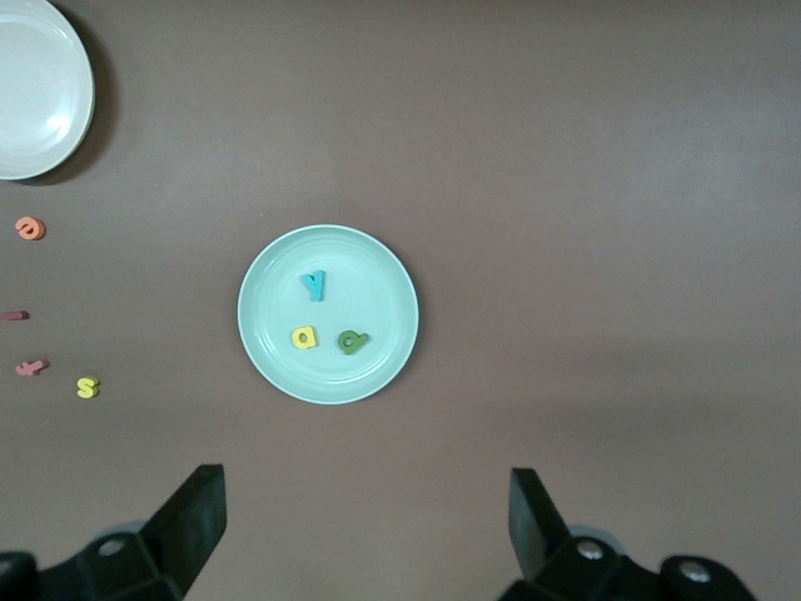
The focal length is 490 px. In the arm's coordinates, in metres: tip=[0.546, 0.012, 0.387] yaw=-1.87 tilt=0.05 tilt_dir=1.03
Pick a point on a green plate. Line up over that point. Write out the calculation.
Green plate: pixel (382, 357)
Where the gripper would land: (405, 320)
Gap right in the image ≈ -0.028 m
Gap up in the image ≈ -0.043 m
Image right, in the arm's axes = (cos(yaw), sin(yaw)) = (cos(-1.87), sin(-1.87)) = (-0.295, -0.956)
Image up, in the arm's axes = (-sin(yaw), cos(yaw)) = (0.956, -0.295)
Move = gap right · image right + gap up · image up = -0.028 · (-0.295, -0.956) + (-0.043) · (0.956, -0.295) = (-0.033, 0.039) m
Target = tip + move = (0.546, 0.012) + (-0.033, 0.039) = (0.513, 0.051) m
Distance to move = √((-0.033)² + 0.039²) = 0.051 m
Lined up to begin with (within 0.02 m)? 0.051 ≥ 0.02, so no
